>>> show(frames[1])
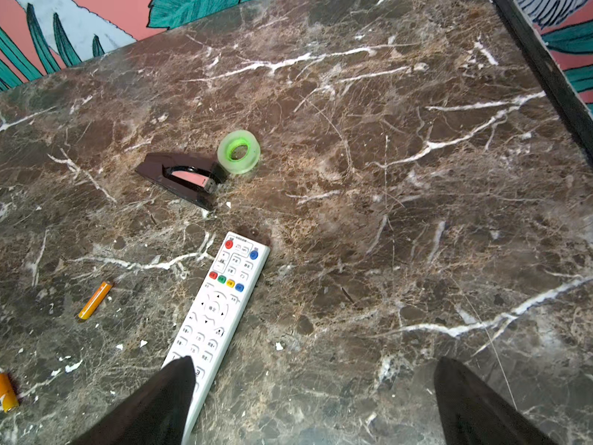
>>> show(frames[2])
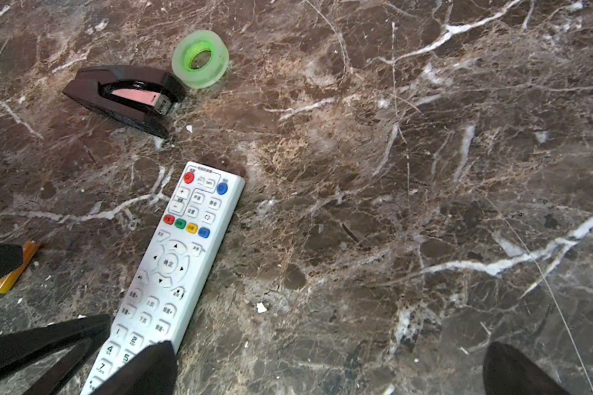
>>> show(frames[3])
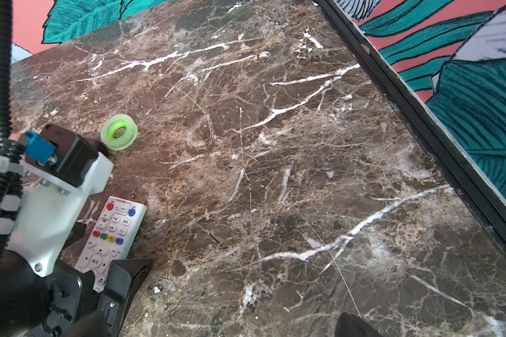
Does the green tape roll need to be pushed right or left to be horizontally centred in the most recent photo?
right

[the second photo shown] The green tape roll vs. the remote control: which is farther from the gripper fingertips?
green tape roll

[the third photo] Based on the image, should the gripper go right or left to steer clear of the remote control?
right

